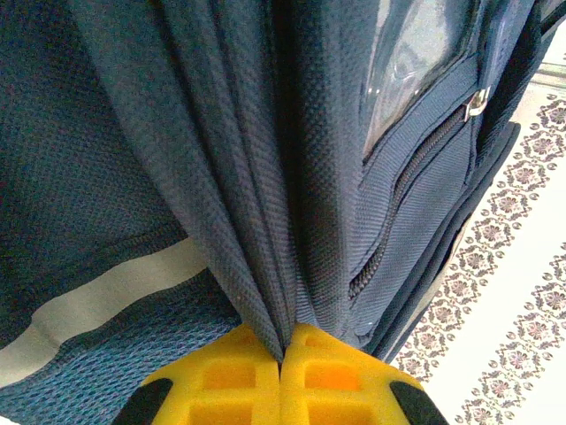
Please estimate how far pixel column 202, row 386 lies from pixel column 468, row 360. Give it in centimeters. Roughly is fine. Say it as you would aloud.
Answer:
seventy-one centimetres
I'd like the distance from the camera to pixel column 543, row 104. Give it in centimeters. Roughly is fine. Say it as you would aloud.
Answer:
sixty-four centimetres
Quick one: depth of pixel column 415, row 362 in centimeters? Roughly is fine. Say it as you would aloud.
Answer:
sixty-seven centimetres
